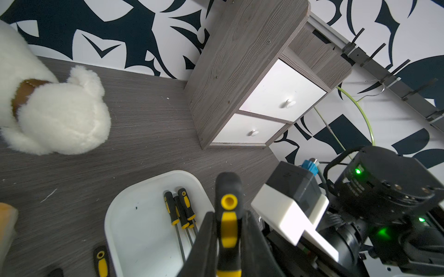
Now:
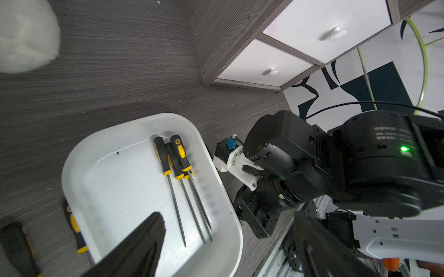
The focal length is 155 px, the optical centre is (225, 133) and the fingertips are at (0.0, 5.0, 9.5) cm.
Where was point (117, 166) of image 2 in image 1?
[135, 218]
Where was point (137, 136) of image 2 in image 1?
[152, 191]
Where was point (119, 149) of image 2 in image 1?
[138, 204]
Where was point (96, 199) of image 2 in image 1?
[119, 248]
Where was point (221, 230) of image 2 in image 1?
out of view
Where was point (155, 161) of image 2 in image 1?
[165, 213]
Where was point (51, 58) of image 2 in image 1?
[103, 142]
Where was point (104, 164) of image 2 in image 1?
[126, 217]
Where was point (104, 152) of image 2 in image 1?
[125, 207]
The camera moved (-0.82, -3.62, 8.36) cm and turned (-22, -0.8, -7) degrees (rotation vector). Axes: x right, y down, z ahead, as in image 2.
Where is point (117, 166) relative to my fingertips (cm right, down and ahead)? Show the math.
In image 1: (135, 218)
Lens distortion: small
With the camera's turn undone = (135, 218) rotated by (22, 0.8, 7) degrees = (142, 141)
Parallax in x = 142 − 117 = 25 px
Pixels from centre = 142 − 225 = -83 px
Depth = (focal length × move right − pixels from centre × move ahead) ÷ parallax = (155 × (-0.82) − (-83) × 8.36) ÷ 25 = (-127.1 − (-693.88)) ÷ 25 = 566.78 ÷ 25 = 22.7 cm
Right of the camera ≈ -15.9 cm
Down from the camera ≈ 4.5 cm
From the fingertips = (right, down, depth) − fingertips = (-15.9, 4.5, 22.7) − (0.0, 5.0, 9.5) = (-15.9, -0.5, 13.2) cm
Between the fingers? no
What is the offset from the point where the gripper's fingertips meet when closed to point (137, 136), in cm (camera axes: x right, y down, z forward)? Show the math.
In image 1: (152, 191)
Lens distortion: small
With the camera's turn undone = (152, 191) rotated by (22, 0.8, 7) degrees = (156, 120)
Parallax in x = 156 − 137 = 19 px
Pixels from centre = 156 − 225 = -69 px
Depth = (focal length × move right − pixels from centre × move ahead) ÷ parallax = (155 × (-0.82) − (-69) × 8.36) ÷ 19 = (-127.1 − (-576.84)) ÷ 19 = 449.74 ÷ 19 = 23.7 cm
Right of the camera = (x − centre x) × depth ÷ focal length = (137 − 225) × 23.7 ÷ 155 = -13.5 cm
Down from the camera = (y − centre y) × depth ÷ focal length = (136 − 133) × 23.7 ÷ 155 = 0.5 cm
From the fingertips = (right, down, depth) − fingertips = (-13.5, 0.5, 23.7) − (0.0, 5.0, 9.5) = (-13.5, -4.5, 14.2) cm
Between the fingers? no
